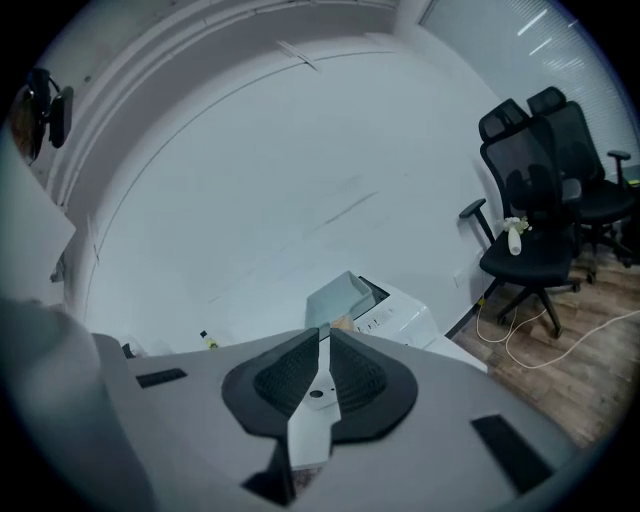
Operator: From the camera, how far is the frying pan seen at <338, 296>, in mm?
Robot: 439 mm
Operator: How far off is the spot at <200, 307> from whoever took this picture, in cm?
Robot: 69.2 cm
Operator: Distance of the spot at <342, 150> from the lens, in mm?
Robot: 683 mm
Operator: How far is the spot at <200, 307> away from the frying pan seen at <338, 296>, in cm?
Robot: 78.3 cm
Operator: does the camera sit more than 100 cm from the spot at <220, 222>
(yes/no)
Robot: No
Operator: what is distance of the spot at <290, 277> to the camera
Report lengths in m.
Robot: 0.705 m
